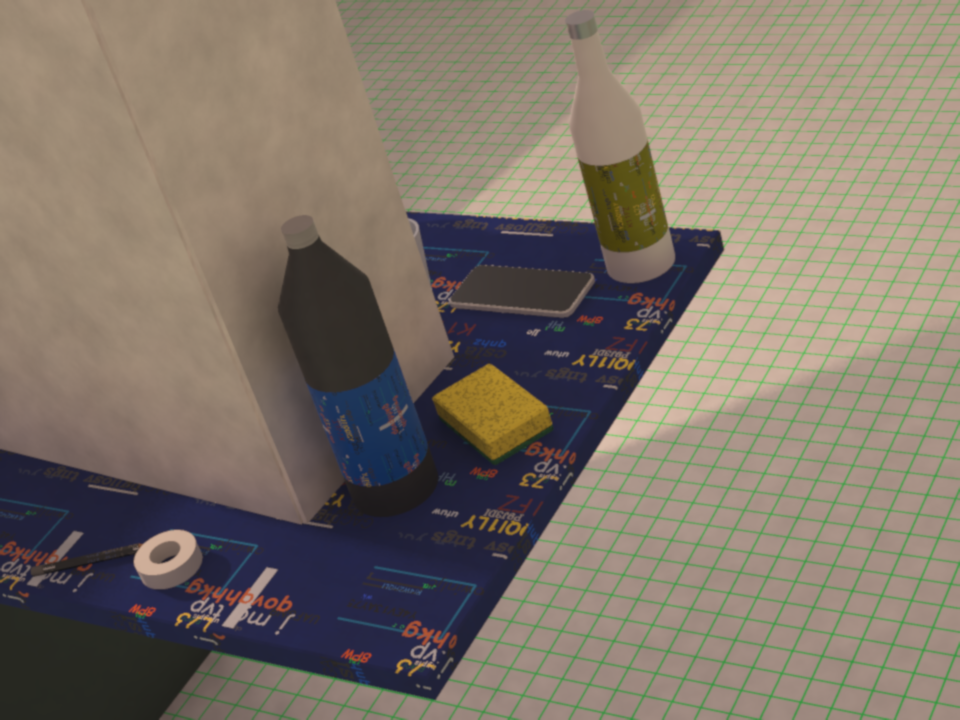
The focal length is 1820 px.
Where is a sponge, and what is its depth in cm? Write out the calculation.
Location: (493, 414)
Edges: (468, 443), (517, 384)
Span in pixels = sqrt((517 - 468)**2 + (443 - 384)**2) = 77 px
Real span ~ 7.9 cm
Distance = focal length * real span / span in pixels = 1820 * 7.9 / 77 = 186.7 cm
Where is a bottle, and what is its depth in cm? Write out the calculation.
Location: (616, 163)
Edges: (577, 155), (646, 137)
Span in pixels = sqrt((646 - 577)**2 + (155 - 137)**2) = 71 px
Real span ~ 7.3 cm
Distance = focal length * real span / span in pixels = 1820 * 7.3 / 71 = 187.1 cm
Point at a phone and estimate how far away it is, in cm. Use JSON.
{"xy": [522, 291], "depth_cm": 199.4}
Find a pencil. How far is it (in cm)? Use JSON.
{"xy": [85, 560], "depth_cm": 181.1}
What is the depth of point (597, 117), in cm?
185.7
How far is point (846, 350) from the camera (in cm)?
305.2
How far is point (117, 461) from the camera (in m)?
1.901
